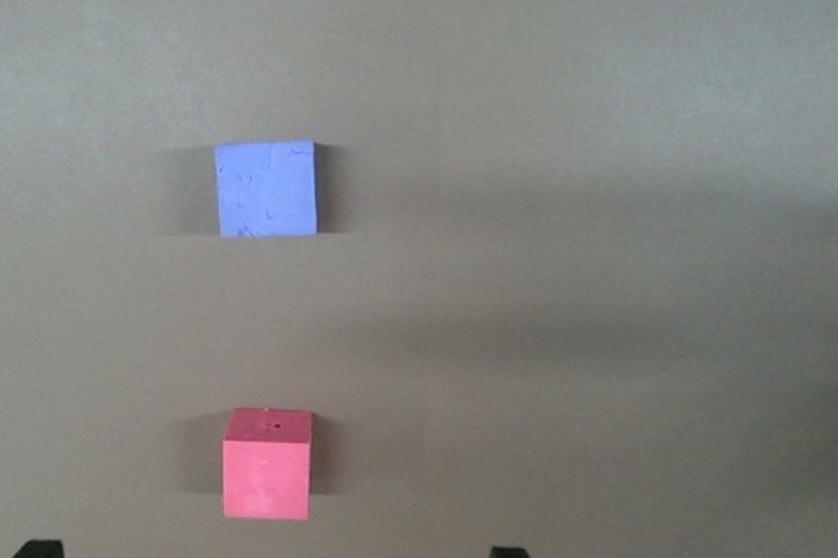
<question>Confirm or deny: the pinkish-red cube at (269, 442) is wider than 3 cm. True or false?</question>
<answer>true</answer>
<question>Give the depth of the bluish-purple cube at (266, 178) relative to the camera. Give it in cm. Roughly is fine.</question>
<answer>45 cm</answer>
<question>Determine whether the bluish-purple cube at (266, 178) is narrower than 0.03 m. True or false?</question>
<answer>false</answer>
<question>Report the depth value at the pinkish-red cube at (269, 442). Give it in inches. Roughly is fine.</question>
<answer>20 in</answer>
